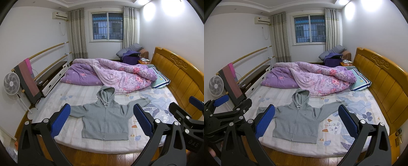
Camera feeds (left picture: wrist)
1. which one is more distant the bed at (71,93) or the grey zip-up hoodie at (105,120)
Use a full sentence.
Of the two, the bed at (71,93) and the grey zip-up hoodie at (105,120), the farther is the bed.
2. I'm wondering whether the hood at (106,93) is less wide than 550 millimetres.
Yes.
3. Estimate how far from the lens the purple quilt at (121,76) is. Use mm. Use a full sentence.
From the viewpoint of this photo, the purple quilt at (121,76) is 1189 millimetres away.
